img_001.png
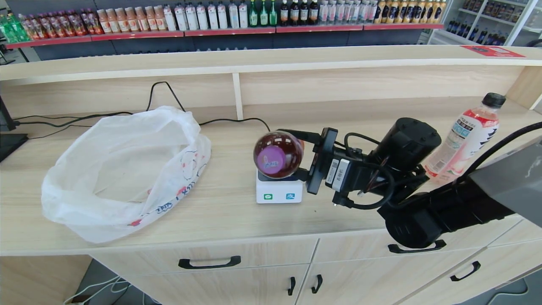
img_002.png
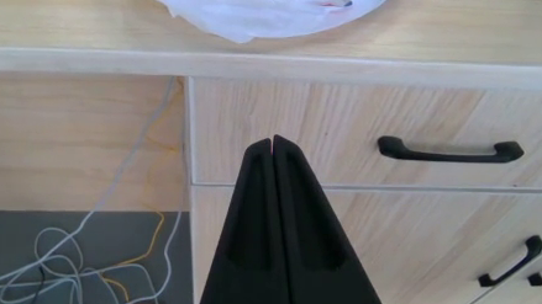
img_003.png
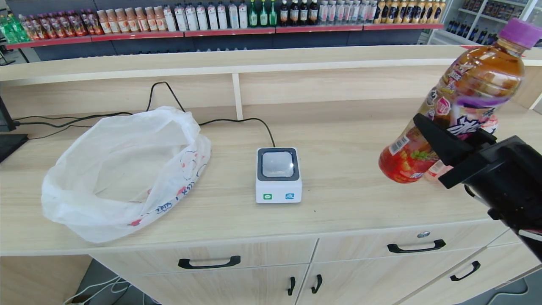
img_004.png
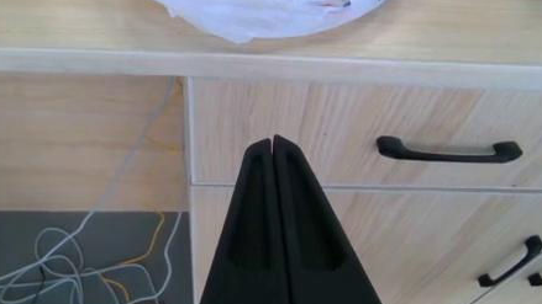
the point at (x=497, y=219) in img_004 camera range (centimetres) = 45.9
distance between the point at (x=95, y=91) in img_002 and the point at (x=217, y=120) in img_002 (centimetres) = 65.4
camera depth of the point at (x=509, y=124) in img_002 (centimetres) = 34.7
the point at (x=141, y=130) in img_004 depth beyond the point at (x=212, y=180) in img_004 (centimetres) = 59.3
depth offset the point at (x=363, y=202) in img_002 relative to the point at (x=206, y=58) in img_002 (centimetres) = 15.0
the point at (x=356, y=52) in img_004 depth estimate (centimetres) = 29.0
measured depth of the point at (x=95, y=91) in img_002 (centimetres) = 86.8
